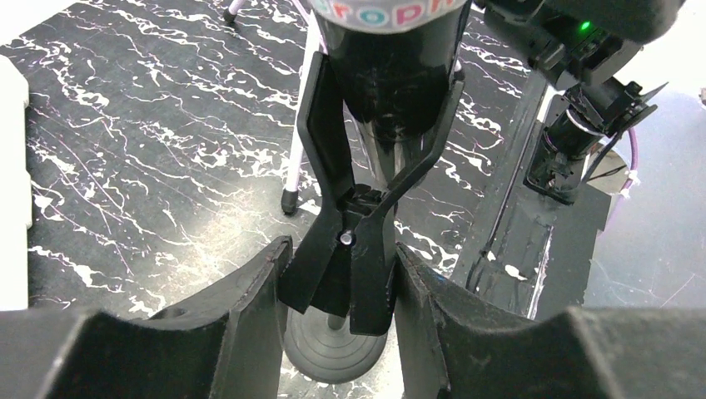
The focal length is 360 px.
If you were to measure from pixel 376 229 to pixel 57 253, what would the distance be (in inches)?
16.44

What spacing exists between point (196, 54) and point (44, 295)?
1.244ft

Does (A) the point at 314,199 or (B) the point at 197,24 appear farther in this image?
(B) the point at 197,24

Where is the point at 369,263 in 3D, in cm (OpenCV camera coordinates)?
(0.7, 1.9, 11.4)

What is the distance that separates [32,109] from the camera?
466mm

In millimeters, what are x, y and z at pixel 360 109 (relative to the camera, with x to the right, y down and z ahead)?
(4, -28, 106)

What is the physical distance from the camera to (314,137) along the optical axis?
0.338 feet

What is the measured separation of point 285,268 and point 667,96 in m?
0.783

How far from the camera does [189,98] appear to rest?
502 millimetres

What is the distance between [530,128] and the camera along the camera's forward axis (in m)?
0.543

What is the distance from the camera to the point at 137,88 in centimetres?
50.1

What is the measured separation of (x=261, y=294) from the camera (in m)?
0.093

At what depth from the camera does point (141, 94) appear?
49.7cm

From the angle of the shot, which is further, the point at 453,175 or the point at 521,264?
the point at 453,175

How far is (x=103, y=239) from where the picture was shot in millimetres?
391

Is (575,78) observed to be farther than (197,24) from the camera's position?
No

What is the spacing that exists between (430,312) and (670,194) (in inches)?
24.19
